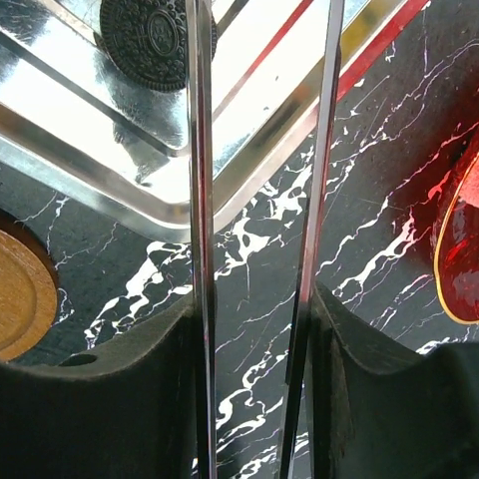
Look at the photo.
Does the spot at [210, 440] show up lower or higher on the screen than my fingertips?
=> Lower
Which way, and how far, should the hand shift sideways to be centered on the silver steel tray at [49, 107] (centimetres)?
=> Left 9 cm
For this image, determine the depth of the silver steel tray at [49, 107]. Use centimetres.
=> About 17 cm
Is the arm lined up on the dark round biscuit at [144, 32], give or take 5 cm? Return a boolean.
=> False
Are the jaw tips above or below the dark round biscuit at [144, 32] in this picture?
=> Below
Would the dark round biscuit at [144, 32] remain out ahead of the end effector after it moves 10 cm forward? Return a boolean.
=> False
